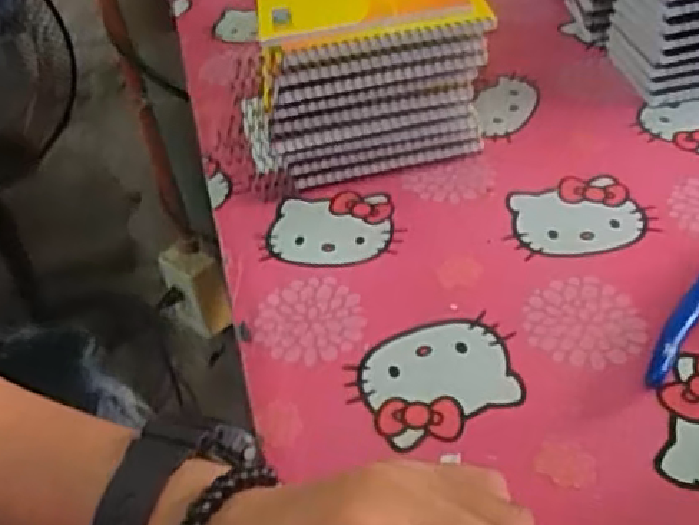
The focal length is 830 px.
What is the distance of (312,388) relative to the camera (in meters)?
0.44

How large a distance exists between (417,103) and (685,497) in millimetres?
286

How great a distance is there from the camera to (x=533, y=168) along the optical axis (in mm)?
547

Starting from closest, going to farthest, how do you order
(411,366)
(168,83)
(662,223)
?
(411,366) → (662,223) → (168,83)

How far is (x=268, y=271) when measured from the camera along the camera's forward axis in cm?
50.8

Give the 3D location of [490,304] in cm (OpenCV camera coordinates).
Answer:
(7.9, 2.4, 46.0)

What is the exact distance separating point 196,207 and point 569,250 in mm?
636

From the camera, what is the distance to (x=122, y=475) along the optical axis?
0.984 feet

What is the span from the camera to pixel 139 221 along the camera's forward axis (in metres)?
1.84

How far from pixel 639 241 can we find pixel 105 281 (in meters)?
1.65

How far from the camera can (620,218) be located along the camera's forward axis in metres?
0.50

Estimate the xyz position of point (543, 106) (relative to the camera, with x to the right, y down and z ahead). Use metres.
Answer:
(0.145, -0.116, 0.608)

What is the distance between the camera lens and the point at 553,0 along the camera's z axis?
73.2 cm

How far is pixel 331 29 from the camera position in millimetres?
497

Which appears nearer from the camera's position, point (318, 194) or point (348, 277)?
point (348, 277)

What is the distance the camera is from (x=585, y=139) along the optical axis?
0.57 metres

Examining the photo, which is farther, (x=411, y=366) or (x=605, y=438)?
(x=411, y=366)

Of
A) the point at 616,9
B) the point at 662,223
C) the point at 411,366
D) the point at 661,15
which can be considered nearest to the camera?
the point at 411,366

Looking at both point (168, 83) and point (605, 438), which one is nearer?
point (605, 438)

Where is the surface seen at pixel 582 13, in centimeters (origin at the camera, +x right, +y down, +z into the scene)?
(19.5, -20.9, 68.1)

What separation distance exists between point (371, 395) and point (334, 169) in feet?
0.59

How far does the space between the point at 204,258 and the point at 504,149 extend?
25.03 inches

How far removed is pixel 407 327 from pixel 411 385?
0.04 m
